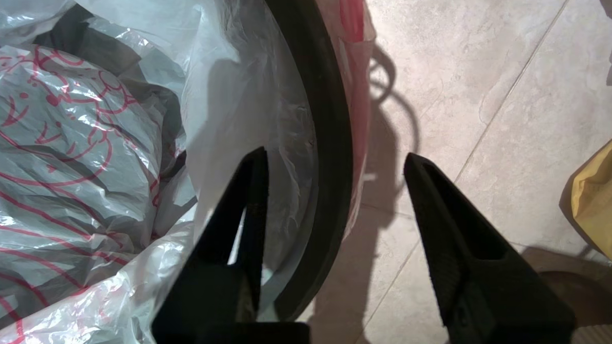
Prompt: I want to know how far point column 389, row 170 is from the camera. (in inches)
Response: 17.0

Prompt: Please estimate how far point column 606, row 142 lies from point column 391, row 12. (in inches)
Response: 13.5

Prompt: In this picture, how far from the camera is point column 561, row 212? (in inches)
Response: 18.7

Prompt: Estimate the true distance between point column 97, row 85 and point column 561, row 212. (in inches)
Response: 23.2

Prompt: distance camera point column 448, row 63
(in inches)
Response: 14.4

